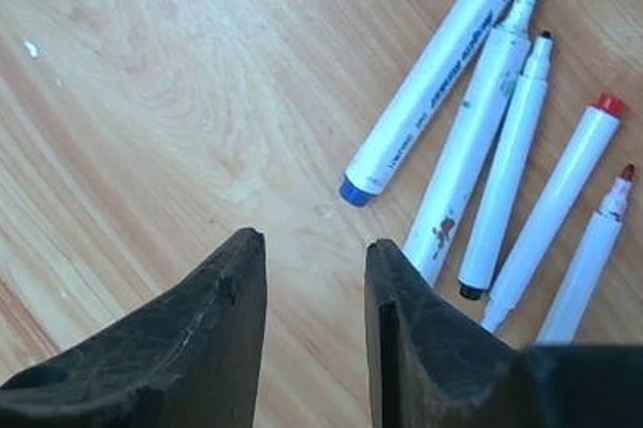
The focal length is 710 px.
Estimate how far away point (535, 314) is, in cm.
22.4
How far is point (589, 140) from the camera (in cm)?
20.6
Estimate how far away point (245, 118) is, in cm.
23.6
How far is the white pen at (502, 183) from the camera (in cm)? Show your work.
Physical size ≈ 8.5 cm
Edge pixels: (469, 299), (546, 31)
Apparent size = √((546 - 469)² + (299 - 31)²) = 279 px
Distance = focal length × physical size / apparent size = 710 × 8.5 / 279 = 21.6 cm
